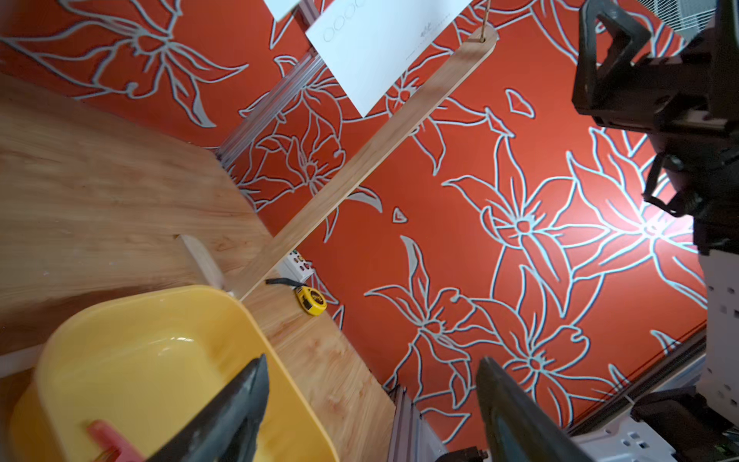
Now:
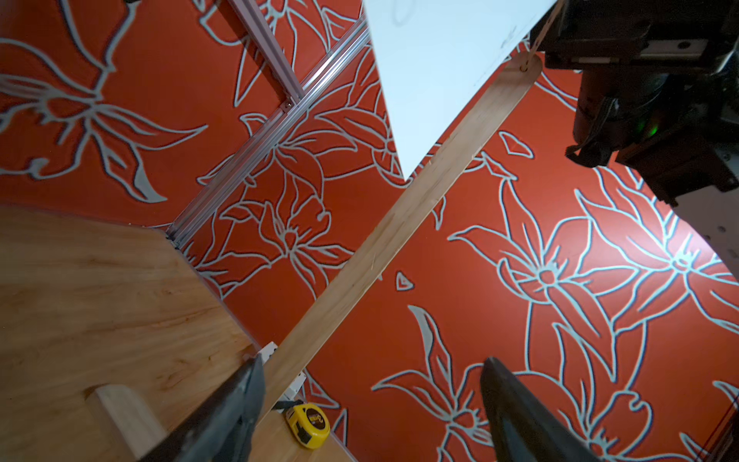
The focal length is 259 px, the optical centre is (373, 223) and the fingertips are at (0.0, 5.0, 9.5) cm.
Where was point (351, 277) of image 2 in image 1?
[336, 184]
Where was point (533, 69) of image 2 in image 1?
[492, 38]
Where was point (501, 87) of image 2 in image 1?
[460, 51]
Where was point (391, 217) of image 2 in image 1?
[368, 146]
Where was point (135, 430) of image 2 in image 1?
[202, 261]
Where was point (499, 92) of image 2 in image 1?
[459, 59]
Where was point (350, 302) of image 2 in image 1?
[333, 199]
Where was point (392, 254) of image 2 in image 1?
[366, 171]
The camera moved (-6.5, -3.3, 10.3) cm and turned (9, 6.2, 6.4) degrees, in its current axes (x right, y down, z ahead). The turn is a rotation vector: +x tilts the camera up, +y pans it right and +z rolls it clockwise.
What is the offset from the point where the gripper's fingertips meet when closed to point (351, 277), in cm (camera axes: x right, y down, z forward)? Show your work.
In image 1: (336, 184)
Lens distortion: small, but non-square pixels can throw off triangulation
Depth by eye ~ 21.7 cm
Right of the camera ~ -1.9 cm
Down from the camera ~ 4.2 cm
From the fingertips = (right, down, depth) - fingertips = (-1.9, 4.2, 21.7) - (0.0, 5.0, 9.5) = (-1.9, -0.8, 12.2) cm
Between the fingers? no
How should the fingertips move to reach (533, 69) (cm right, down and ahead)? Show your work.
In image 1: (492, 38)
Lens distortion: small
Without the rotation = (492, 38) rotated by (-9, -6.2, -6.4) degrees = (434, 90)
Disparity in x = 434 - 533 = -99 px
Pixels from centre = 434 - 373 = 61 px
Depth = (focal length * move right - pixels from centre * move ahead) / disparity = (259 * (-6.5) - 61 * 10.3) / (-99) = (-1683.5 - 628.3) / (-99) = -2311.8 / (-99) = 23.4 cm
Right of the camera ~ 14.5 cm
Down from the camera ~ -13.1 cm
From the fingertips = (right, down, depth) - fingertips = (14.5, -13.1, 23.4) - (0.0, 5.0, 9.5) = (14.5, -18.1, 13.9) cm
Between the fingers? no
